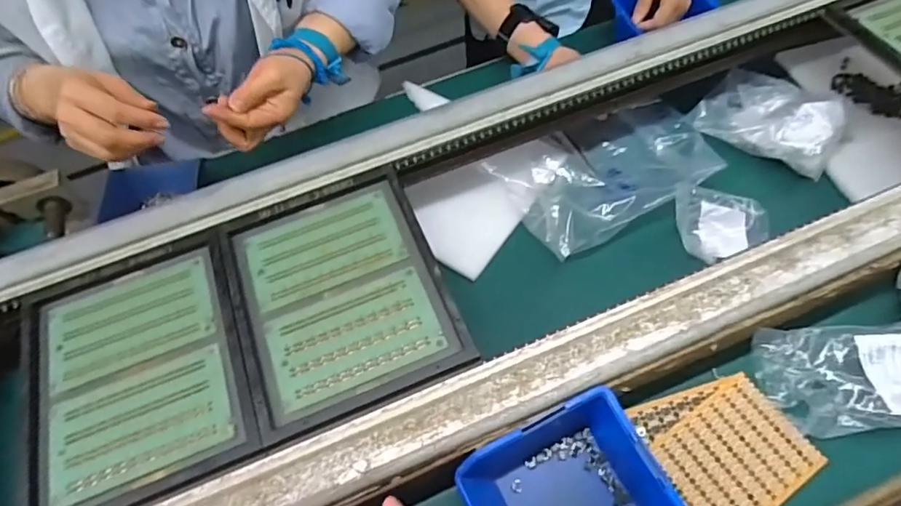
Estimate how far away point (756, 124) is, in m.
0.615
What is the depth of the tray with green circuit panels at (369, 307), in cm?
46.9
